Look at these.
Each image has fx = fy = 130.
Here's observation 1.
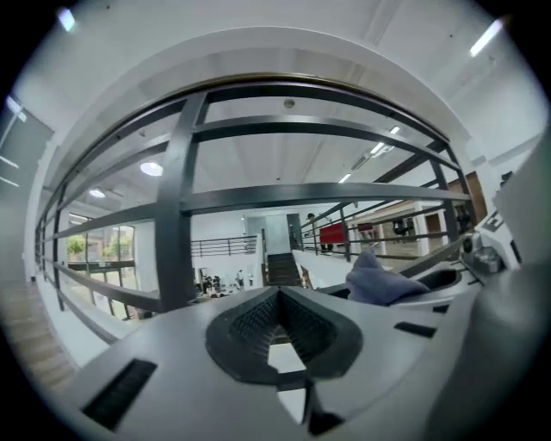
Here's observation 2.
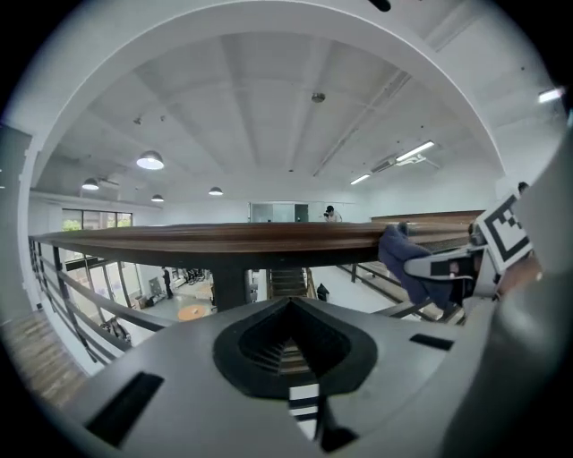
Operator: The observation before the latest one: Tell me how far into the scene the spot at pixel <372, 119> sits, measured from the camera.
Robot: about 2.56 m
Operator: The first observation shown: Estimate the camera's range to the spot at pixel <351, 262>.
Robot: about 1.76 m
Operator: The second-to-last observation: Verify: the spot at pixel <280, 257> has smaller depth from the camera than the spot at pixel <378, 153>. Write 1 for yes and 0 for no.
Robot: 0
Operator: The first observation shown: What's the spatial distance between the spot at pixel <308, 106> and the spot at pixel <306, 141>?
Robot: about 1.34 m
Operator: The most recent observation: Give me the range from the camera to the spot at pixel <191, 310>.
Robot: about 3.78 m
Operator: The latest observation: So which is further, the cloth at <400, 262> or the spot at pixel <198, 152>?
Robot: the spot at pixel <198, 152>
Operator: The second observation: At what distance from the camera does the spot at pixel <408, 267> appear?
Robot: about 0.17 m
